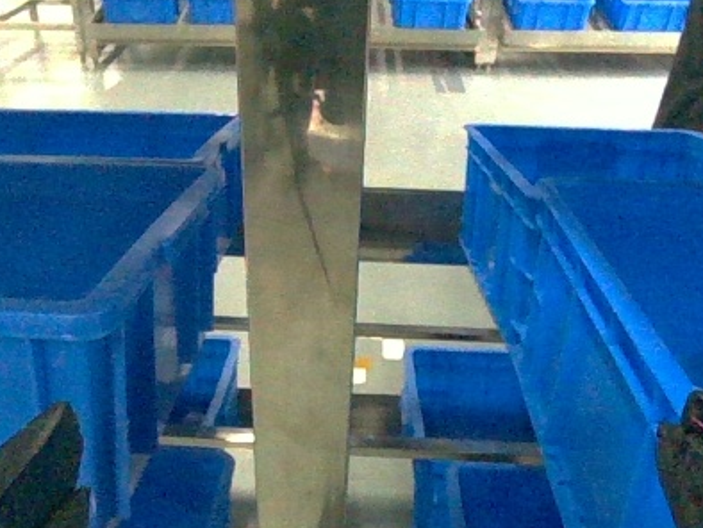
Compute the depth of the surface at (161, 131) in camera coordinates. I need it in centimetres.
I'd estimate 96.8 cm.
How far does the camera sit from the surface at (421, 373), in centimetres?
118.2 cm or so.
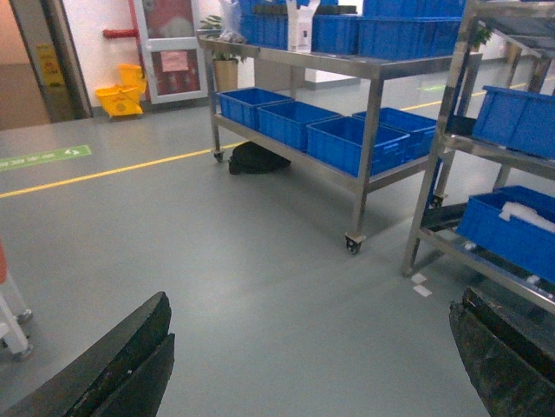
Compute the depth of the surface at (377, 61) in camera coordinates. I need it in centimetres.
I'd estimate 148.5 cm.
How far does the camera sit from the surface at (291, 33), in centimetres?
176.0 cm or so.
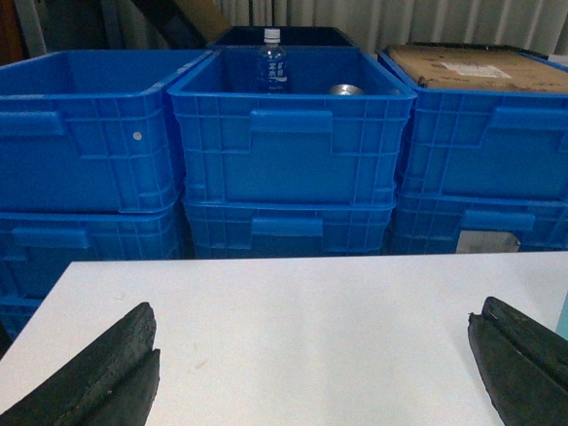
Compute the depth of the surface at (173, 245) in camera coordinates. I need it in centimetres.
I'd estimate 58.2 cm.
How far does the camera sit from the surface at (559, 136), in centimetres?
53.8 cm or so.
